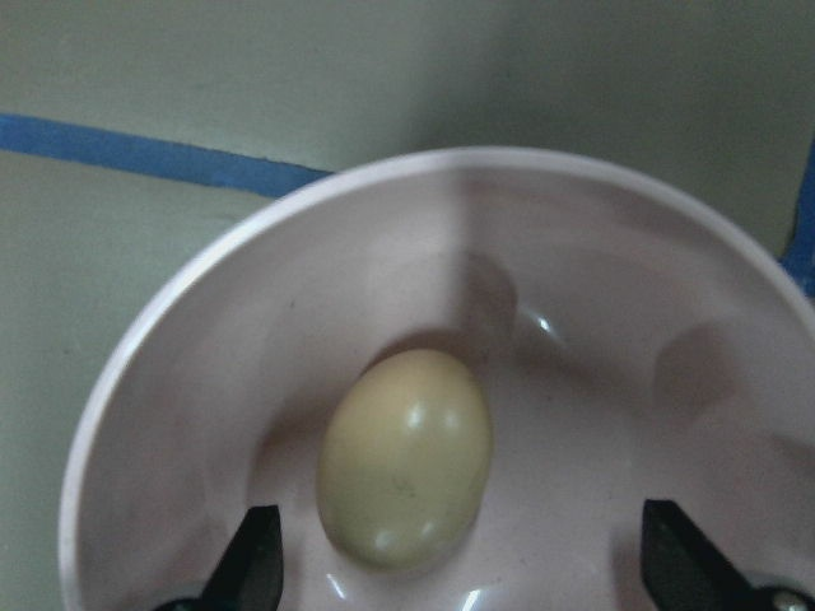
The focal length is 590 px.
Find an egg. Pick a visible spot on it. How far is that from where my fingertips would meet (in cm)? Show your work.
Where the fingertips would meet: pixel (456, 519), depth ≈ 16.0 cm
Egg: pixel (405, 455), depth ≈ 13.3 cm
Ahead = object depth - fingertip depth = 13.3 - 16.0 = -2.7 cm
Right of the fingertips ≈ -1.4 cm
Down from the fingertips ≈ -2.4 cm
Total distance = √(ahead² + right² + down²) = √((-2.7)² + (-1.4)² + (-2.4)²) = 3.9 cm
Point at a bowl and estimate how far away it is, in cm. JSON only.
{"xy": [638, 343], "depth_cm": 14.4}
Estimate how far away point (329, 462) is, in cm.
14.0
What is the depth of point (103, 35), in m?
0.152
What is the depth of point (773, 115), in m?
0.167
